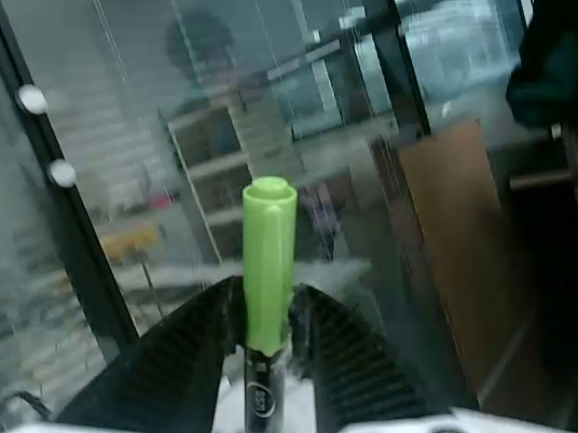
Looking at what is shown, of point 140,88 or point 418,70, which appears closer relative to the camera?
point 140,88

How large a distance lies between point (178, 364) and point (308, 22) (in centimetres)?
111.7

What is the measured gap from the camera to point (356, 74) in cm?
120.3

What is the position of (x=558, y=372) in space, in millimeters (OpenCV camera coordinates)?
(807, 467, 1459)

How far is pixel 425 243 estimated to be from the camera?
1.21 m

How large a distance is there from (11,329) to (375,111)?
0.94 m

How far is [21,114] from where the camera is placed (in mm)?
642

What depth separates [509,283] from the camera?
1.44 metres

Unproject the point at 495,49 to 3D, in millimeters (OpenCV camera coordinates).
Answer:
(714, -580, 1694)

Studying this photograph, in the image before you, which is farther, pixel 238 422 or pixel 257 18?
pixel 257 18

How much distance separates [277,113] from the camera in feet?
3.33

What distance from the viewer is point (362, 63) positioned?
1.22 m

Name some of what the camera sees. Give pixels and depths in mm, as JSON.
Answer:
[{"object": "pen", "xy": [266, 257], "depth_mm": 123}]

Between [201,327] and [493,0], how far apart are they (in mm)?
1936

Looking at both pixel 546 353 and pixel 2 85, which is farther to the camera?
pixel 546 353

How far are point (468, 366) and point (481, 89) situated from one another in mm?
889

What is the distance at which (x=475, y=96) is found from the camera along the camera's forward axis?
1565mm

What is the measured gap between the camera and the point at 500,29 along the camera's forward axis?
1733 millimetres
